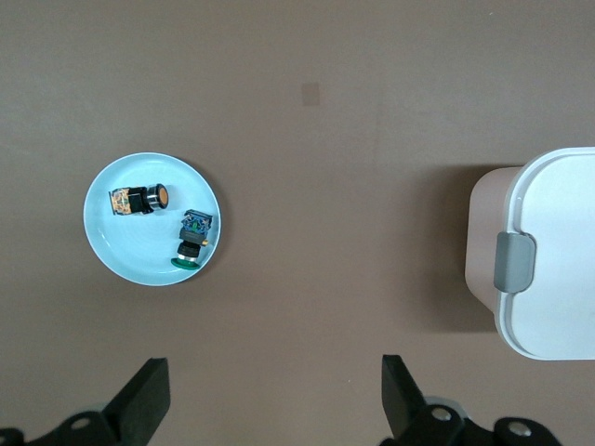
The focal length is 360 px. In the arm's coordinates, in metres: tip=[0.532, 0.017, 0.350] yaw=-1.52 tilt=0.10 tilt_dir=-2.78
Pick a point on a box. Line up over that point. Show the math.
Box: pixel (548, 251)
Going straight down, the gripper lands at: (285, 224)
Error right in the picture ≈ 0.274 m
Error up in the picture ≈ -0.007 m
Picture right, in the arm's axes = (cos(yaw), sin(yaw)) = (cos(-1.52), sin(-1.52)) = (0.051, -0.999)
Picture up, in the arm's axes = (-sin(yaw), cos(yaw)) = (0.999, 0.051)
Move = error right × picture right + error up × picture up = 0.274 × (0.051, -0.999) + (-0.007) × (0.999, 0.051) = (0.007, -0.274) m
Goal = tip + move = (0.532, 0.017) + (0.007, -0.274) = (0.539, -0.257) m
Length of the move = √(0.007² + (-0.274)²) = 0.274 m
Lined up already (within 0.02 m)? 0.274 ≥ 0.02, so no
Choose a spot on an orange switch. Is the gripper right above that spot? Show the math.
Orange switch: pixel (137, 199)
Going straight down, the gripper lands at: (285, 224)
Error right in the picture ≈ -0.194 m
Error up in the picture ≈ 0.045 m
Picture right, in the arm's axes = (cos(yaw), sin(yaw)) = (cos(-1.52), sin(-1.52)) = (0.051, -0.999)
Picture up, in the arm's axes = (-sin(yaw), cos(yaw)) = (0.999, 0.051)
Move = error right × picture right + error up × picture up = -0.194 × (0.051, -0.999) + 0.045 × (0.999, 0.051) = (0.035, 0.196) m
Goal = tip + move = (0.532, 0.017) + (0.035, 0.196) = (0.567, 0.213) m
Length of the move = √(0.035² + 0.196²) = 0.199 m
Lined up (within 0.02 m)? 0.199 ≥ 0.02, so no
